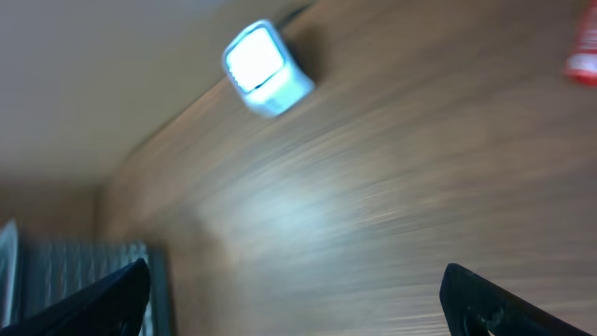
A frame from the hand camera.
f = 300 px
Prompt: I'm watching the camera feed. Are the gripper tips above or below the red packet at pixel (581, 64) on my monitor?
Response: Below.

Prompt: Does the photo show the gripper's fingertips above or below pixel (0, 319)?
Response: Above.

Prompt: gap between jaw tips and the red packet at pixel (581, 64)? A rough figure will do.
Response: ~0.37m.

